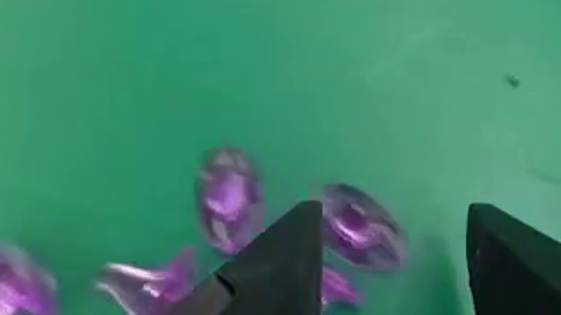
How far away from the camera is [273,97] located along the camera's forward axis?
0.465ft

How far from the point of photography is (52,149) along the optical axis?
14.5 cm

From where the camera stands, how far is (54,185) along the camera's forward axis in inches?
5.58

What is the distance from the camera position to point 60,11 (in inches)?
6.19

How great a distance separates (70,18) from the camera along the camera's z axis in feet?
0.51

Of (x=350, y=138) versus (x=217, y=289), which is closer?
(x=217, y=289)

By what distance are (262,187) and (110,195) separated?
0.04m

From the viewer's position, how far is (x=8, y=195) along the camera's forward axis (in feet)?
0.47

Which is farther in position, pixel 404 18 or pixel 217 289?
pixel 404 18

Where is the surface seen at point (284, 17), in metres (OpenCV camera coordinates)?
(0.001, -0.036, 0.148)

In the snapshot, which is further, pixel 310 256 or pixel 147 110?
pixel 147 110

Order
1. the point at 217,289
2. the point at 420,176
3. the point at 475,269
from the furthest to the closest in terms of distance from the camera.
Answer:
1. the point at 420,176
2. the point at 475,269
3. the point at 217,289

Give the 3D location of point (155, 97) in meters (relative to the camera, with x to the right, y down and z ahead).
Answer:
(-0.030, -0.015, 0.146)

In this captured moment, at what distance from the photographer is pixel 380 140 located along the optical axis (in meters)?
0.14

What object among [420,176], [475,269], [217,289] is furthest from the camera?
[420,176]

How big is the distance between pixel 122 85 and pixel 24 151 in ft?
0.09

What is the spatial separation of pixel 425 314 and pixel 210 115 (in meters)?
0.07

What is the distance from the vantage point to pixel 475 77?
0.450 feet

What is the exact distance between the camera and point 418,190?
0.428 ft

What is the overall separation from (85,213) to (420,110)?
81mm

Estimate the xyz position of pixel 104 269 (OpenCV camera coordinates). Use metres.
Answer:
(-0.038, 0.024, 0.134)

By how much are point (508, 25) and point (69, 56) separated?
112 mm

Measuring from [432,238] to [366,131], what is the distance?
1.15 inches
